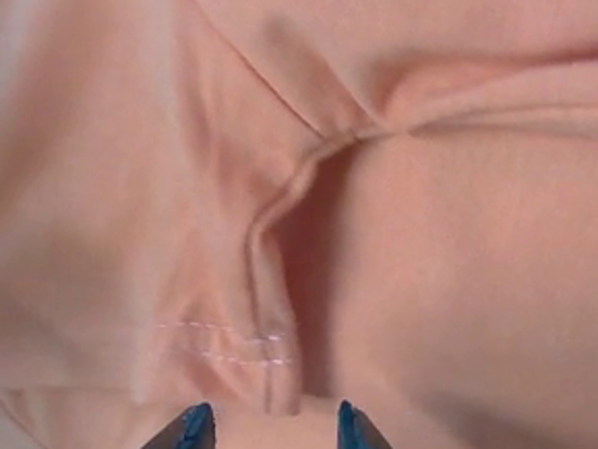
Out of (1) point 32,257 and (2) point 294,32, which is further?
(1) point 32,257

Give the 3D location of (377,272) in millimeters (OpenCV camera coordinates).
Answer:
(16, 10, 161)

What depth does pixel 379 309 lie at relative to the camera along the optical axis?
163 millimetres

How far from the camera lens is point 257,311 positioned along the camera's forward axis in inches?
6.54

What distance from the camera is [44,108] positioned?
0.210 meters

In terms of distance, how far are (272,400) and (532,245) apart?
66mm

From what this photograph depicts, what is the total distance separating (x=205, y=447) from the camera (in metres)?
0.128

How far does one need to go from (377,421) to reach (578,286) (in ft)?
0.179

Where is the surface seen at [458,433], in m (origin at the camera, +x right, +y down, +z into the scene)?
(0.032, 0.041, 0.157)

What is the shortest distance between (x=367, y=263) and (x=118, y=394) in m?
0.097

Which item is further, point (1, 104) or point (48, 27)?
point (1, 104)

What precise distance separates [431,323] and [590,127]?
0.050 metres

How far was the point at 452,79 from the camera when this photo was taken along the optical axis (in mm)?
136

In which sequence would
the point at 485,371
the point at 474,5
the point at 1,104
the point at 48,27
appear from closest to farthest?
the point at 474,5
the point at 485,371
the point at 48,27
the point at 1,104

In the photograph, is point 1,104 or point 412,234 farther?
point 1,104

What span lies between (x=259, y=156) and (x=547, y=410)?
71 mm

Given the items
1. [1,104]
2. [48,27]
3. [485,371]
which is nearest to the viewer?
[485,371]

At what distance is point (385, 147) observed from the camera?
0.153 meters

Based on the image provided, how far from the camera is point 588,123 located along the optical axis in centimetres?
12.2

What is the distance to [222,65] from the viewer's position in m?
0.158

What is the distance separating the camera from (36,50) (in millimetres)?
206

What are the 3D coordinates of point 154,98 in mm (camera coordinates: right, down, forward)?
(-31, -27, 180)

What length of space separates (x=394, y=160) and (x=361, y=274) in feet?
0.082
